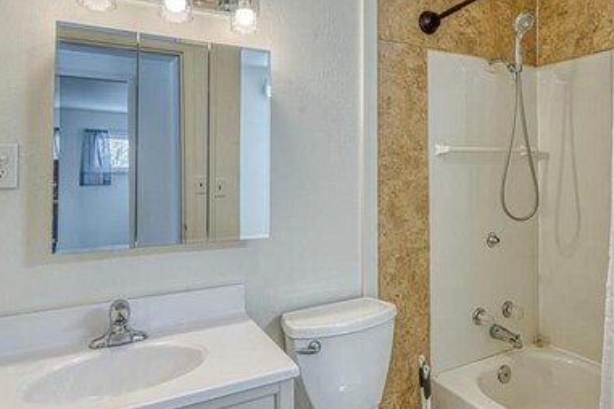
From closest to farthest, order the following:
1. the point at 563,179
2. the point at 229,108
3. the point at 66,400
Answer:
the point at 66,400 < the point at 229,108 < the point at 563,179

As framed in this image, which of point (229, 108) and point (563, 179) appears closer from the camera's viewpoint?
point (229, 108)

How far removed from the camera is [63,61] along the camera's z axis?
1283 mm

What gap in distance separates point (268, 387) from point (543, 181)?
186 centimetres

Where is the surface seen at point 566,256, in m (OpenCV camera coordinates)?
(1.37, 0.27, 2.09)

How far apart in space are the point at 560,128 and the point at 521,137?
0.21 m

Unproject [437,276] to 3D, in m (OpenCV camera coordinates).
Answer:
(0.62, 0.33, 1.93)

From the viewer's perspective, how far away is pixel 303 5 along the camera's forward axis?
1.58 metres

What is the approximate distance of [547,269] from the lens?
2.19 m

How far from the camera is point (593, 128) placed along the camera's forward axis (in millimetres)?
1914

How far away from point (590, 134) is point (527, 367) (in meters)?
1.23

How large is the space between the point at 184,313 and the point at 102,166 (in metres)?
0.55

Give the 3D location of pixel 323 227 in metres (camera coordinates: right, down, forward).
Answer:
(0.07, 0.09, 1.69)

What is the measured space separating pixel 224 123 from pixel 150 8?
448 mm

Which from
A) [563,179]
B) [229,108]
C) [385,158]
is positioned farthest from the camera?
[563,179]

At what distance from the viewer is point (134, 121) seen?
4.48 ft

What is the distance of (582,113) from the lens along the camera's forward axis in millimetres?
1959

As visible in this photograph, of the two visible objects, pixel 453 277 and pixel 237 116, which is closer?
pixel 237 116

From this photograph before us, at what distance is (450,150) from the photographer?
6.21ft

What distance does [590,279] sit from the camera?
197 centimetres

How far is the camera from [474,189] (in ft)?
6.58

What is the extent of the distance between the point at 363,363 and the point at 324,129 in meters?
0.89

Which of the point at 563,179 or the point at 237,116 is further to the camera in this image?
the point at 563,179
